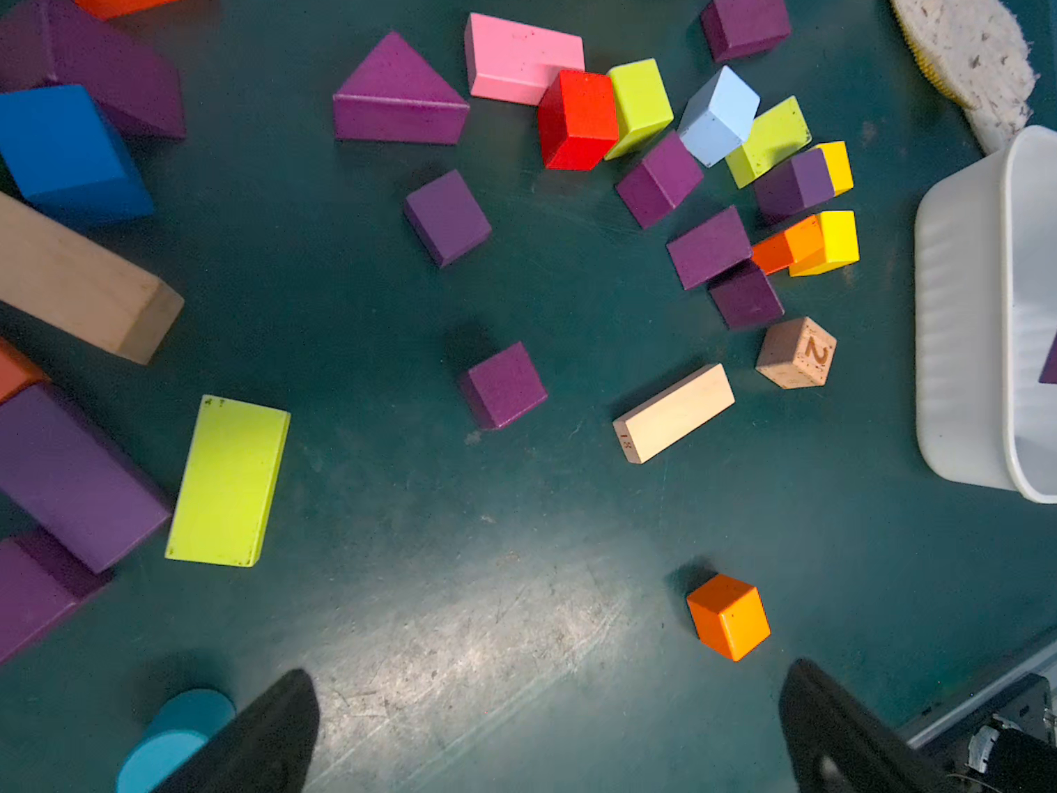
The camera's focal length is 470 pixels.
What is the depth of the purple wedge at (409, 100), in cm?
20.1
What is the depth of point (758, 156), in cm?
28.9
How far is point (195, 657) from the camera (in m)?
0.19
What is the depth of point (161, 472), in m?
0.18
